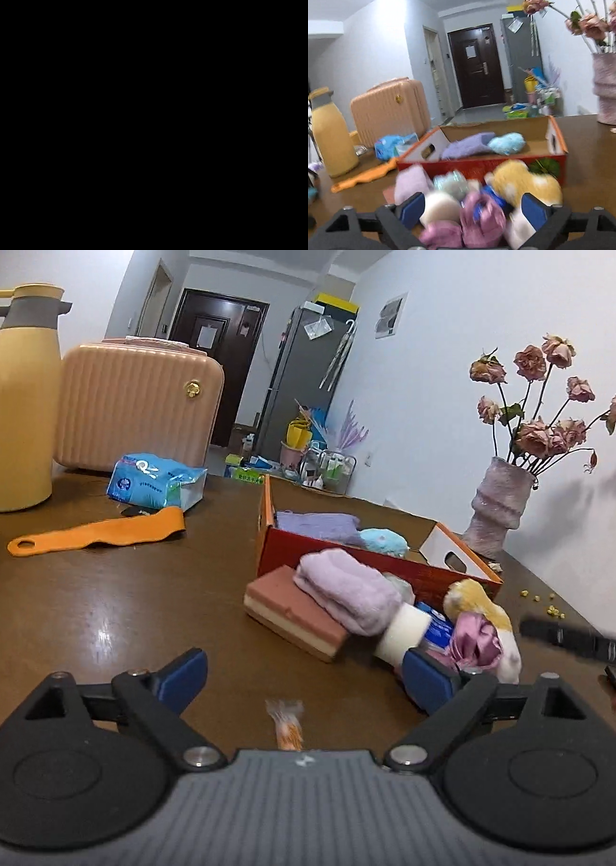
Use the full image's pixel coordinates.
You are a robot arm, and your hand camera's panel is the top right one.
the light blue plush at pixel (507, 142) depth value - 0.443 m
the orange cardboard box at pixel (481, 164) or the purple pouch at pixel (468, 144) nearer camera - the orange cardboard box
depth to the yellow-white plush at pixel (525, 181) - 0.235 m
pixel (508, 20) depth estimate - 2.702 m
